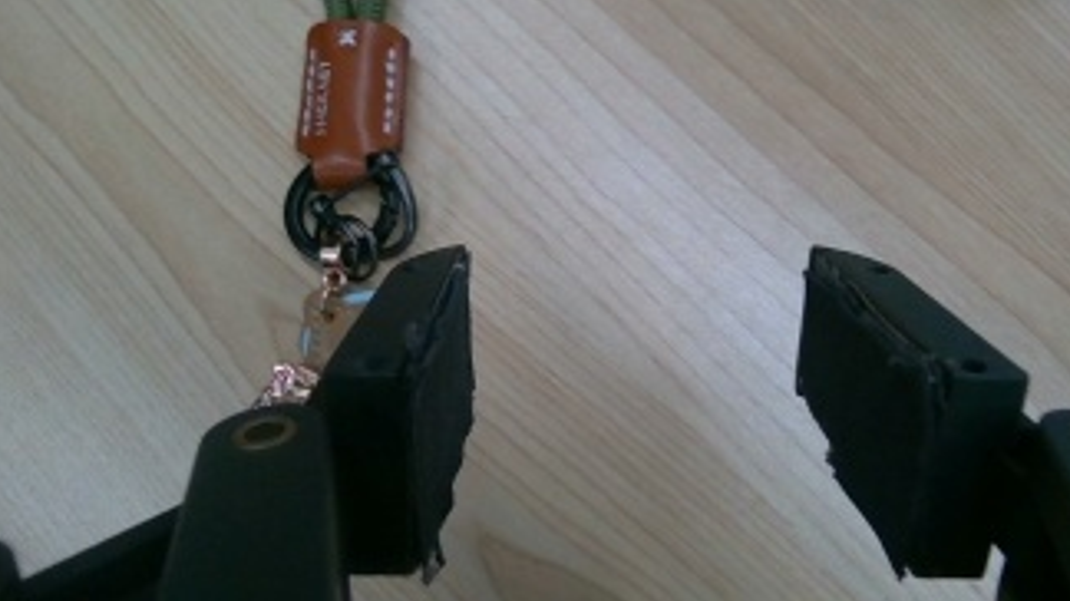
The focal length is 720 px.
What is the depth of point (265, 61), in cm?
18.2
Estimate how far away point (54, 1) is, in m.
0.187
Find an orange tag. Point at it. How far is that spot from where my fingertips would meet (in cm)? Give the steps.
Where the fingertips would meet: pixel (633, 302), depth ~ 11.2 cm
Orange tag: pixel (358, 51), depth ~ 16.8 cm
Ahead = object depth - fingertip depth = 16.8 - 11.2 = 5.6 cm
Right of the fingertips ~ -6.0 cm
Down from the fingertips ~ -5.6 cm
Distance = sqrt(ahead**2 + right**2 + down**2) = sqrt(5.6**2 + (-6.0)**2 + (-5.6)**2) = 9.9 cm
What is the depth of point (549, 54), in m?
0.181
